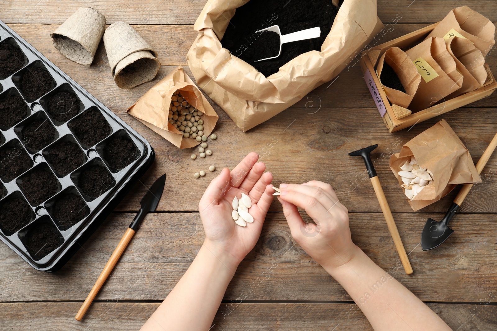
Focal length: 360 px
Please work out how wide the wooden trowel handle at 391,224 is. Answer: ~0.011 m
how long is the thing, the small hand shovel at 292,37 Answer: ~0.112 m
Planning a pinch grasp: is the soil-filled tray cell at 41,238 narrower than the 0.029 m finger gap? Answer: No
